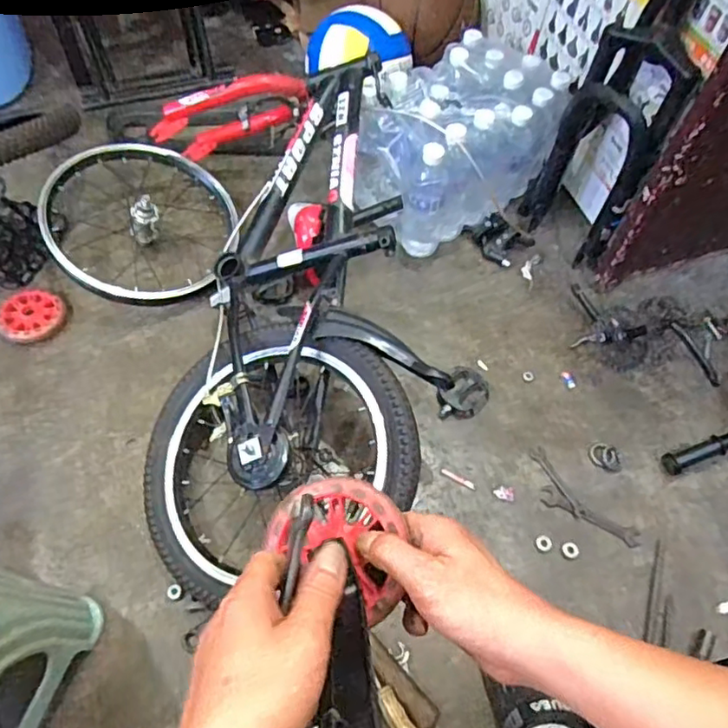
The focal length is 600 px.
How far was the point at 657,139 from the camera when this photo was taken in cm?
85.2

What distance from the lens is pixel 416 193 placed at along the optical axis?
96.6cm

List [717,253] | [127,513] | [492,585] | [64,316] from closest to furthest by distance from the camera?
[492,585] → [127,513] → [64,316] → [717,253]

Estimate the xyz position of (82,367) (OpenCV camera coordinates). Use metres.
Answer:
(-0.444, 0.006, 0.949)

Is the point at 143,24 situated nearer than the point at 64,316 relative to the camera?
No

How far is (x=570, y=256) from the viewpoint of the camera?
1.096 metres

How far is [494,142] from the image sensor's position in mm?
988

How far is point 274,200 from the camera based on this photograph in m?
0.932

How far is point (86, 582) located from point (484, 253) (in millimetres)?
818

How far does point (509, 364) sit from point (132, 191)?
29.33 inches

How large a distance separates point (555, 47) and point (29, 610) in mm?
1138

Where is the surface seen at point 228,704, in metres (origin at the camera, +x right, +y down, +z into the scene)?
(-0.065, 0.163, 0.288)

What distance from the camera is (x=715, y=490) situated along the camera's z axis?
90.0 centimetres

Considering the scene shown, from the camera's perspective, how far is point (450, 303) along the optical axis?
41.15 inches

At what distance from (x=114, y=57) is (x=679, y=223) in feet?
3.796

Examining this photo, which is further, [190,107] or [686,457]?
[190,107]

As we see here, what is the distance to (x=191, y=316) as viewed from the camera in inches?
39.37

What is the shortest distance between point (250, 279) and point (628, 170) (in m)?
0.591

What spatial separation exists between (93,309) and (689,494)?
3.284 ft

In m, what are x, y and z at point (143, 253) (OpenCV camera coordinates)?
(-0.378, -0.189, 1.031)

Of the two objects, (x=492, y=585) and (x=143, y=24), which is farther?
(x=143, y=24)

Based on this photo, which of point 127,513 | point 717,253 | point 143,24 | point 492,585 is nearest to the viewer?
point 492,585

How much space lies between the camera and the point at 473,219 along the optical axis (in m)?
1.117
